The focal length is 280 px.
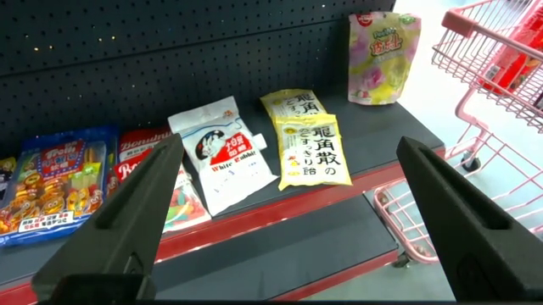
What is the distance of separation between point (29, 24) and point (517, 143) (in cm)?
191.2

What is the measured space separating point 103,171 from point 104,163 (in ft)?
0.069

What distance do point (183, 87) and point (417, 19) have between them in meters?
0.533

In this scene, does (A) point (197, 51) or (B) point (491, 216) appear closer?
(B) point (491, 216)

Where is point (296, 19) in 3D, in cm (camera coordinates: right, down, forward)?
(5.2, -29.3, 58.3)

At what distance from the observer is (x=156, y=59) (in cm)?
53.8

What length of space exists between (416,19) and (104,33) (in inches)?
24.72

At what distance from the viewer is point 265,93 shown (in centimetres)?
68.5

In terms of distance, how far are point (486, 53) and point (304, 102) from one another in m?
0.371

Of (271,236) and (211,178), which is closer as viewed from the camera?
(211,178)

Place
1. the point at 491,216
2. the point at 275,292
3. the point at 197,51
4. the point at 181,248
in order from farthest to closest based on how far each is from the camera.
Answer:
the point at 275,292
the point at 197,51
the point at 181,248
the point at 491,216

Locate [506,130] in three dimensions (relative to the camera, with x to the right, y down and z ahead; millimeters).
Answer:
(1243, -144, 1468)

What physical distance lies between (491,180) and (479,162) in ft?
0.443

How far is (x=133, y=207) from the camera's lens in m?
0.085

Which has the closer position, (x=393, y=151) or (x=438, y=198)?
(x=438, y=198)

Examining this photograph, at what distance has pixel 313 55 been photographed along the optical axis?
65.8 cm

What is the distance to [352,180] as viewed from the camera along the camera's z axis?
537 millimetres

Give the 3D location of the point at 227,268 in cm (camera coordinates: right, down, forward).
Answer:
(-12.8, 32.1, 80.7)

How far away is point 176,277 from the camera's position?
785 millimetres

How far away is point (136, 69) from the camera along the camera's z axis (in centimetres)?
53.5

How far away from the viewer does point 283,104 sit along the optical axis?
0.649 m

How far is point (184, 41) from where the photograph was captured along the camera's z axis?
534mm

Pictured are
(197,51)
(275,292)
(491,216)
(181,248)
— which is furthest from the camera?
(275,292)
